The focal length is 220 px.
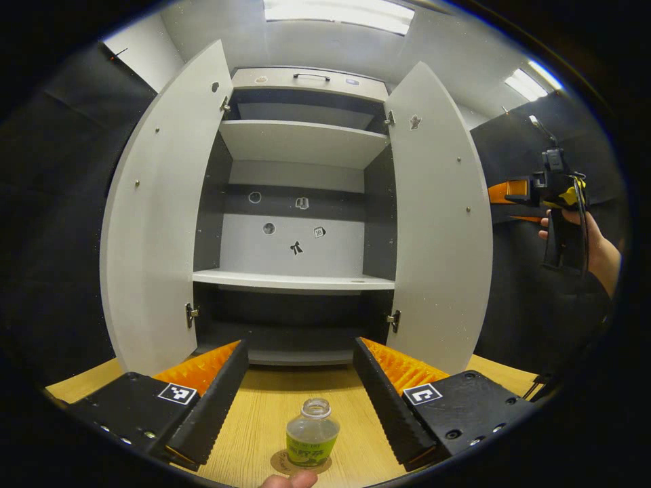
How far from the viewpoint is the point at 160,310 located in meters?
0.237

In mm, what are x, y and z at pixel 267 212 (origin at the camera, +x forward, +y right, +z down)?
(673, -185, -116)

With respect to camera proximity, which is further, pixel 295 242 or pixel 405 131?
pixel 295 242

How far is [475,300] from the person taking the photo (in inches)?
9.56

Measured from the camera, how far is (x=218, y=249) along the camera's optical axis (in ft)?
2.000

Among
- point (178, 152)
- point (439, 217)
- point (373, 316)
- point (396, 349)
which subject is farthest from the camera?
point (373, 316)

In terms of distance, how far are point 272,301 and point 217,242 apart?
274 millimetres

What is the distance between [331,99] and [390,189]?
1.190ft

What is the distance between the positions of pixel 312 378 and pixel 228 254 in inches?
19.91

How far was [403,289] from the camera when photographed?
43.8 centimetres

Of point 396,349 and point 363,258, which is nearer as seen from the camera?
point 396,349

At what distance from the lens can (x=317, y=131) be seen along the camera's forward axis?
1.670ft

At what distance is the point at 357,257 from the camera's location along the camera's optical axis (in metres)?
0.736

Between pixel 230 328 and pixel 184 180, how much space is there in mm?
474

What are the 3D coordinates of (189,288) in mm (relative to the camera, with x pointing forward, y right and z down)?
(357, -265, 100)

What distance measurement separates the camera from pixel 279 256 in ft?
2.231

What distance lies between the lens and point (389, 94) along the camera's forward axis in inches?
20.02

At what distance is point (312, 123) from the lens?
48.7 cm

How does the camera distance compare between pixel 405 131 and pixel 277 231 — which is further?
pixel 277 231

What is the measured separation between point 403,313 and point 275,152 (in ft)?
2.070

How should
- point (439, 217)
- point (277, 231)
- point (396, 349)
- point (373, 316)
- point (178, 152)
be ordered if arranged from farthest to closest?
point (277, 231), point (373, 316), point (396, 349), point (439, 217), point (178, 152)

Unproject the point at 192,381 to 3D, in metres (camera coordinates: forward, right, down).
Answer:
(0.074, -0.066, 0.081)

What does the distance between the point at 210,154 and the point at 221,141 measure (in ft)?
0.380
